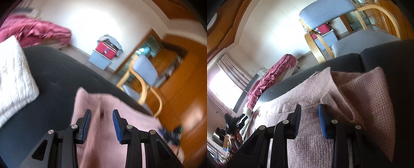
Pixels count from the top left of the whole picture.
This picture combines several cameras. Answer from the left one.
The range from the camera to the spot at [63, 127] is 12.7 cm.
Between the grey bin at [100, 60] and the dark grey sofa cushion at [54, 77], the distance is 192.2 cm.
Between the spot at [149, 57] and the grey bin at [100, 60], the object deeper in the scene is the spot at [149, 57].
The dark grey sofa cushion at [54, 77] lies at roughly 19.5 cm from the camera.
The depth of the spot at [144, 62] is 74.5 cm.
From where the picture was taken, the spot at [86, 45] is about 205.6 cm away.
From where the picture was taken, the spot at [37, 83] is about 14.7 cm away.
